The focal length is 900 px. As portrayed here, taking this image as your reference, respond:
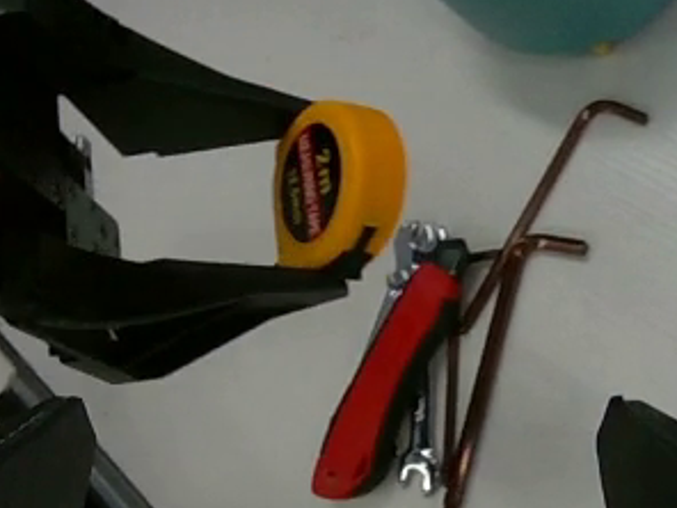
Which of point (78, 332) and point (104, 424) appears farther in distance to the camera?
point (104, 424)

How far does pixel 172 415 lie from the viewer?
593mm

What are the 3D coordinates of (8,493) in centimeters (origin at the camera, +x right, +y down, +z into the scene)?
(-4.2, 3.0, 11.2)

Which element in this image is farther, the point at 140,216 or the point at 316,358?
the point at 140,216

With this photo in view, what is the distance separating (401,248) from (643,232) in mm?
136

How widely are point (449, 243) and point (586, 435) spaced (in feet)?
0.407

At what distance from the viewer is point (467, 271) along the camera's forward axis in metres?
0.496

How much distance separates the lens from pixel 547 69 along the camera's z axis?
497mm

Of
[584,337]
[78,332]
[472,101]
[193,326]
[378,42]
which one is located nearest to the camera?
[78,332]

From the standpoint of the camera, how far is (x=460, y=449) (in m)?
0.469

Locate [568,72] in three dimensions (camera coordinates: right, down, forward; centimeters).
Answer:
(12.4, -9.8, 49.1)

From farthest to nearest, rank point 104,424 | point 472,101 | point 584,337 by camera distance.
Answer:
point 104,424 > point 472,101 > point 584,337

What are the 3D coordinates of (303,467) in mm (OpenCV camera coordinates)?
(-21, 126, 527)

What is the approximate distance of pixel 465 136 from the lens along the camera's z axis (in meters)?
0.516

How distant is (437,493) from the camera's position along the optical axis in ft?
1.560

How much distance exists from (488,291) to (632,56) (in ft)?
0.471

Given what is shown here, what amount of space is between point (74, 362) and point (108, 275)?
4.5 centimetres

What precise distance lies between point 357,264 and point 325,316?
0.823 feet

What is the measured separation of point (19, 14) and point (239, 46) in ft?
1.299

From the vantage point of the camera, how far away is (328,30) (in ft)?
1.944

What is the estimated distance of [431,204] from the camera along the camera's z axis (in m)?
0.518

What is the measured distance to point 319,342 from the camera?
0.540m

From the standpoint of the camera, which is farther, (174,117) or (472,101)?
(472,101)
